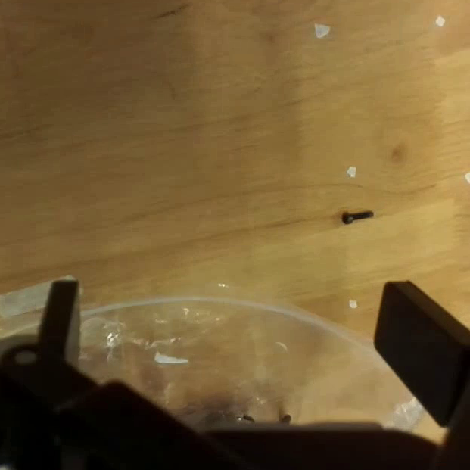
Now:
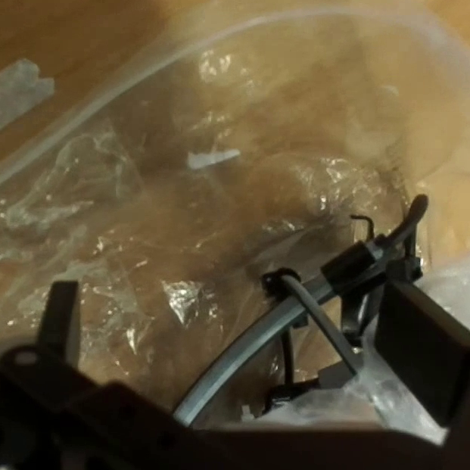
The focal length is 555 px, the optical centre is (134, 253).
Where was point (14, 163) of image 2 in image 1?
hidden
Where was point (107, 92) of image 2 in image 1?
[115, 305]
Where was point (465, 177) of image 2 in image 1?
[334, 417]
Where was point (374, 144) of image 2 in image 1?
[273, 378]
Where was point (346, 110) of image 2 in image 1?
[257, 353]
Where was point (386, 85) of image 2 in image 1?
[285, 344]
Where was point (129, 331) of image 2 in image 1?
hidden
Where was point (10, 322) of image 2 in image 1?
hidden
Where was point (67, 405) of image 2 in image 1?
on the gripper
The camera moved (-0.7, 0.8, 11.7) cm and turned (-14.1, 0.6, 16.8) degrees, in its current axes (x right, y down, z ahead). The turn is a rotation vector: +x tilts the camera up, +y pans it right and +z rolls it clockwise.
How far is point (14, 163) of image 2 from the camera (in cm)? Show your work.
In image 1: hidden, so can't triangulate
Estimated depth ≈ 17.0 cm
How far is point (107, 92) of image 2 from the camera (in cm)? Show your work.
In image 1: (115, 305)
Lens distortion: small
With the camera's turn undone = (115, 305) rotated by (14.1, -0.6, -16.8) degrees = (105, 174)
Shift in y = 174 − 92 = 82 px
Pixels from centre = 174 − 253 = -79 px
Depth = (focal length × move down − pixels from centre × move ahead) ÷ shift = (555 × 0.8 − (-79) × 11.7) ÷ 82 = (444 − (-924.3)) ÷ 82 = 1368.3 ÷ 82 = 16.7 cm
